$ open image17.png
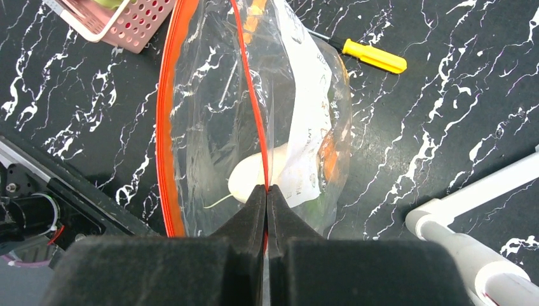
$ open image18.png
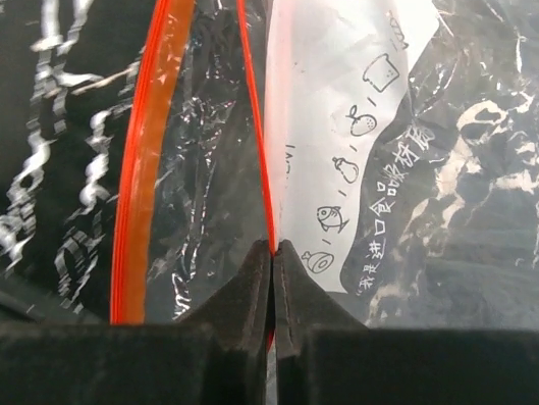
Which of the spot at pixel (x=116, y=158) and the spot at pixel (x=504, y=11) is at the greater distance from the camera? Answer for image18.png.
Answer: spot at pixel (x=116, y=158)
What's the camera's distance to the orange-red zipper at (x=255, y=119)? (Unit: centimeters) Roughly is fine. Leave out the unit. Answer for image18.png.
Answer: 21
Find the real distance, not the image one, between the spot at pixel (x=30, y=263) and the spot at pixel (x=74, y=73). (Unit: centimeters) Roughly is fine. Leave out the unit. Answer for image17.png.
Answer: 32
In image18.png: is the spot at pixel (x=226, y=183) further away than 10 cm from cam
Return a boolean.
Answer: True
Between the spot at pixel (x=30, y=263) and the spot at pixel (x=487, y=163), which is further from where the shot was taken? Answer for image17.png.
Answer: spot at pixel (x=30, y=263)
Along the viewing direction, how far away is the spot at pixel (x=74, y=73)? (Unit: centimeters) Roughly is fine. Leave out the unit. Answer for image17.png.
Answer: 43
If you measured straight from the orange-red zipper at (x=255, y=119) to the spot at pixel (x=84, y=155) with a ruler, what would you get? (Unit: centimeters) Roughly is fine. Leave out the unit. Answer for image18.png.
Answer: 10
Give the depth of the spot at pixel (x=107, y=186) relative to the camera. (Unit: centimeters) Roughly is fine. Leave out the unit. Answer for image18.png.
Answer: 24
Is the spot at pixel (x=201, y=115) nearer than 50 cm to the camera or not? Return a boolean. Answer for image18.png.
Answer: True
